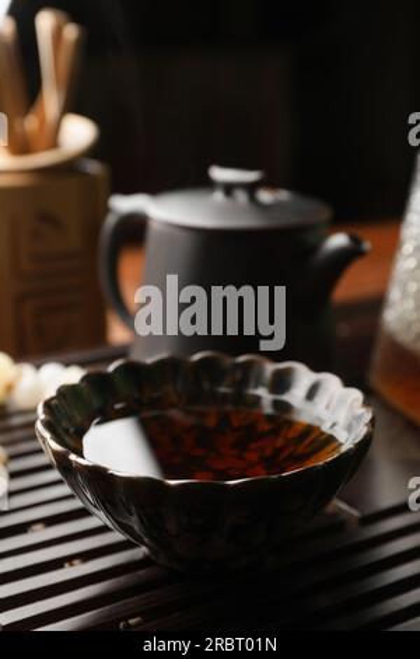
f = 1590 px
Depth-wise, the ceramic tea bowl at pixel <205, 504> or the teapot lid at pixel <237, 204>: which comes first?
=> the ceramic tea bowl
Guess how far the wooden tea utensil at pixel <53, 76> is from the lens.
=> approx. 0.774 m
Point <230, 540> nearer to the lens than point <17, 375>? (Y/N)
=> Y
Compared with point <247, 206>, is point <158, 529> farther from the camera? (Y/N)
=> N
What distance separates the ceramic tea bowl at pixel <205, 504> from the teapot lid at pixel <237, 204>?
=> approx. 0.182 m
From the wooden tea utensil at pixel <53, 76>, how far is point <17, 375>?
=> approx. 0.212 m
